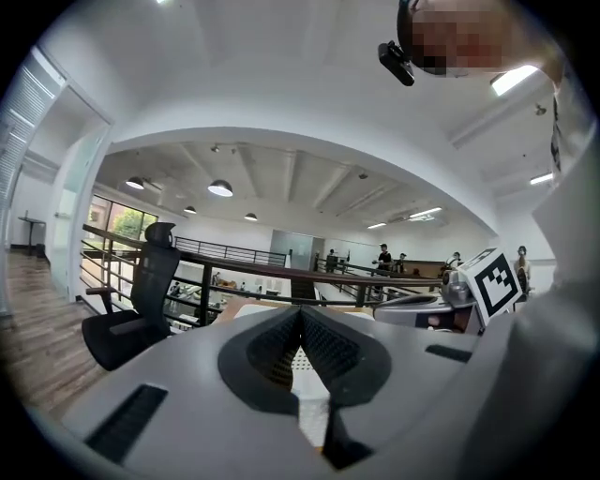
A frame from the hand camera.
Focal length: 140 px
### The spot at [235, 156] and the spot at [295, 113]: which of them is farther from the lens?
spot at [235, 156]

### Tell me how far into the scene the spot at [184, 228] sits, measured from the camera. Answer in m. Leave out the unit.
6.15

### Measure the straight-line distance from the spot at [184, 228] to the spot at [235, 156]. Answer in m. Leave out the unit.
5.25

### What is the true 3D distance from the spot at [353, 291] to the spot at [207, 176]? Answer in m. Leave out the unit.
6.26

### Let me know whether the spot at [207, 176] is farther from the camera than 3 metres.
Yes

